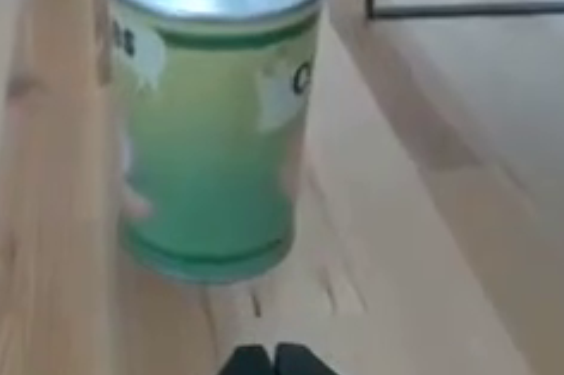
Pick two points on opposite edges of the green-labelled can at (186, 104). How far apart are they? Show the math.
True size ≈ 6.2 cm
Edges: (112, 101), (308, 110)
Size in the image = √((308 - 112)² + (110 - 101)²) = 196 px
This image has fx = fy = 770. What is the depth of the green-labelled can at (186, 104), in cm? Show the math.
Depth = focal length · true size / size in the image = 770 · 6.2 / 196 = 24.4 cm
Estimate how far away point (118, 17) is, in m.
0.223
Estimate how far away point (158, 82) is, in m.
0.225
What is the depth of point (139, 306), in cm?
26.2
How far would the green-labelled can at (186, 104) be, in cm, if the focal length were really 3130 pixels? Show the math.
Depth = focal length · true size / size in the image = 3130 · 6.2 / 196 = 99.0 cm
